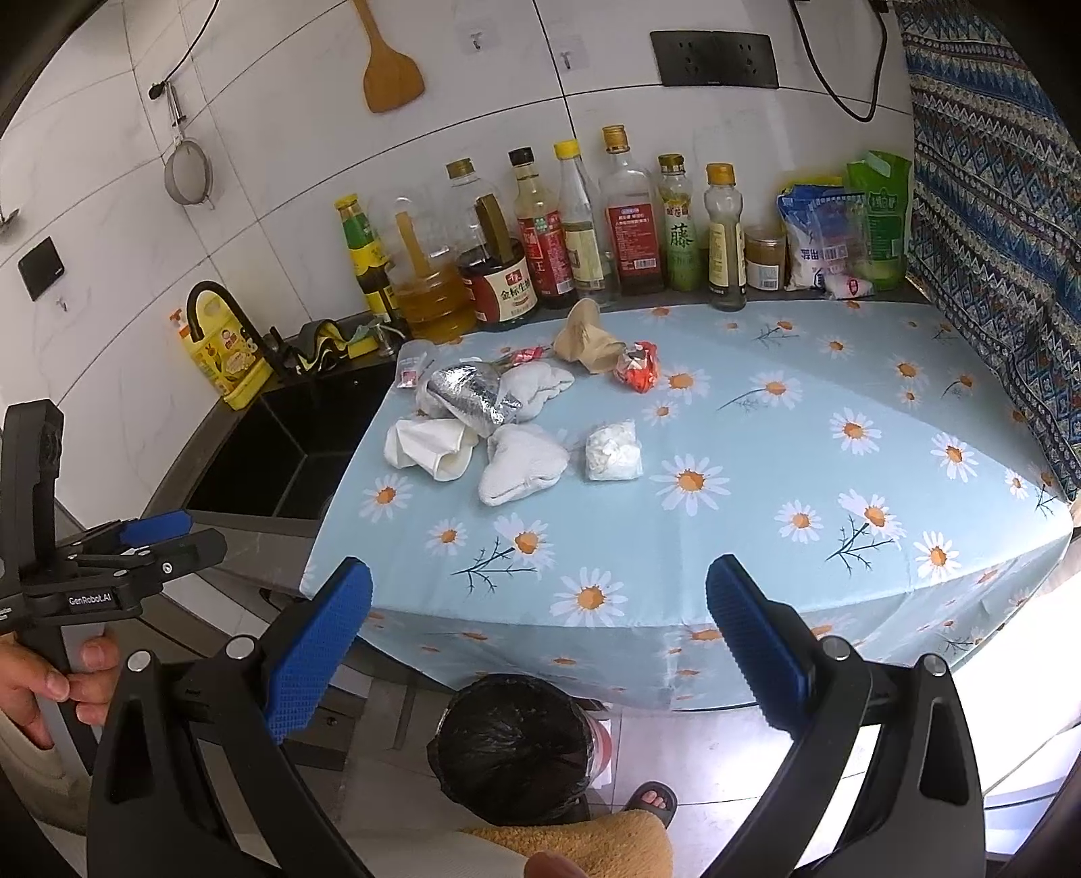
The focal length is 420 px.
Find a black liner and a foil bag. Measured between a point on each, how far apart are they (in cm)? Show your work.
Black liner: pixel (514, 735), depth ≈ 59.5 cm
Foil bag: pixel (473, 398), depth ≈ 38.2 cm
Offset across the image ≈ 54.6 cm
Depth offset = 59.5 - 38.2 = 21.3 cm
Straight-line distance = √(offset across the image² + depth offset²) = √(54.6² + 21.3²) = 58.6 cm
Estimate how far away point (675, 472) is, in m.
0.349
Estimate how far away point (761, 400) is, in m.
0.378
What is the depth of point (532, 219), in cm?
50.0
